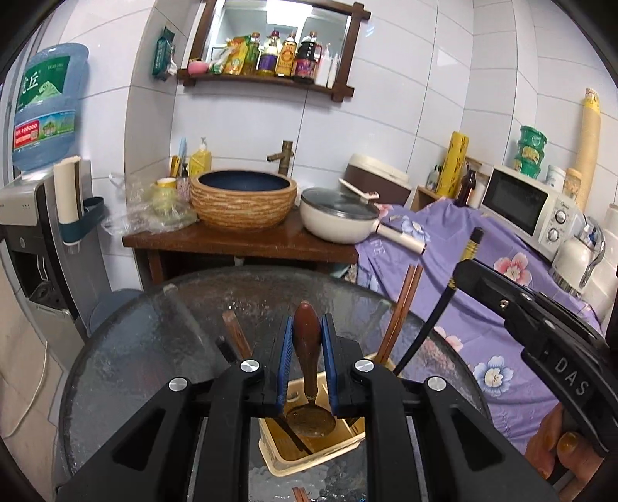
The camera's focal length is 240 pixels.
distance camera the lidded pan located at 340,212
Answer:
72.6 centimetres
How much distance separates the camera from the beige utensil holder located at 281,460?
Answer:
12.5 centimetres
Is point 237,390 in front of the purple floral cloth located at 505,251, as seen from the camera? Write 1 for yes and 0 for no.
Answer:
1
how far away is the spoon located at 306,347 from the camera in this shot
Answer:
11.5 centimetres
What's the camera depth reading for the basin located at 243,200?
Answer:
65.5 centimetres
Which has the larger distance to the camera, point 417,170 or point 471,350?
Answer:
point 417,170
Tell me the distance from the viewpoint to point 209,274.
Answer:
54.3 centimetres
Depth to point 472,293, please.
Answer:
11.1 centimetres
